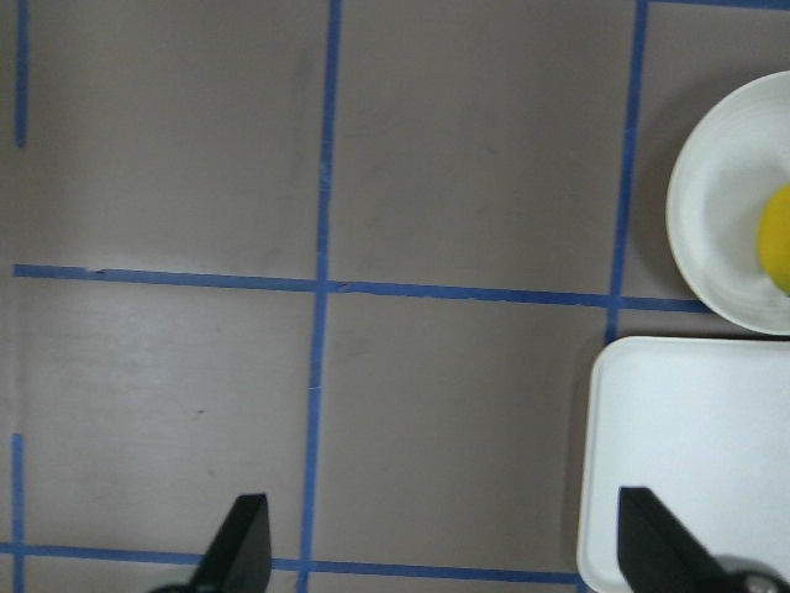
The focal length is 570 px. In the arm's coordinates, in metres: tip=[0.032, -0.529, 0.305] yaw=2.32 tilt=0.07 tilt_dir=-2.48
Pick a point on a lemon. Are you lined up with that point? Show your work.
Lemon: at (769, 253)
Where the gripper would land: (411, 351)
Offset right in the image ≈ 0.277 m
Offset up in the image ≈ 0.074 m
Image right, in the arm's axes = (cos(yaw), sin(yaw)) = (cos(2.32), sin(2.32)) = (-0.681, 0.732)
Image up, in the arm's axes = (-sin(yaw), cos(yaw)) = (-0.732, -0.681)
Move = offset right × image right + offset up × image up = 0.277 × (-0.681, 0.732) + 0.074 × (-0.732, -0.681) = (-0.243, 0.152) m
Target = tip + move = (0.032, -0.529) + (-0.243, 0.152) = (-0.211, -0.377) m
Length of the move = √((-0.243)² + 0.152²) = 0.287 m
Lined up (within 0.02 m)? 0.287 ≥ 0.02, so no
